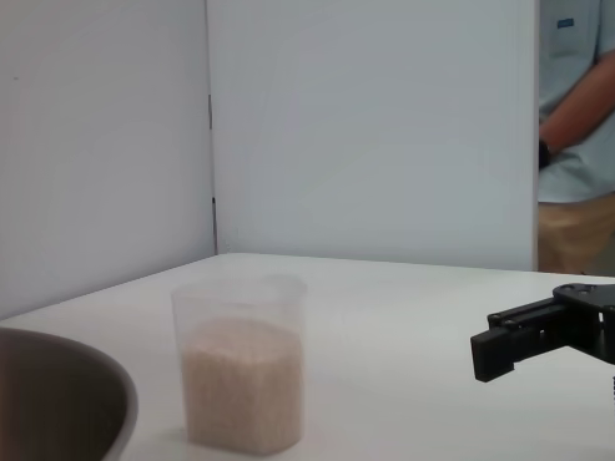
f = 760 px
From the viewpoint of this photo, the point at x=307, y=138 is 898mm away.
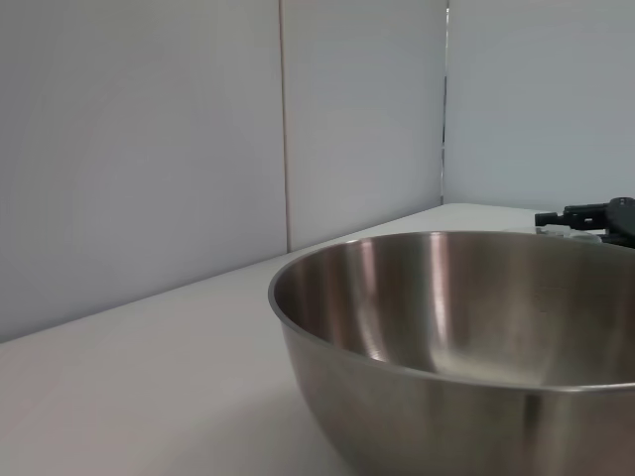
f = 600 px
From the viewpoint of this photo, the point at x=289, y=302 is 317mm away.
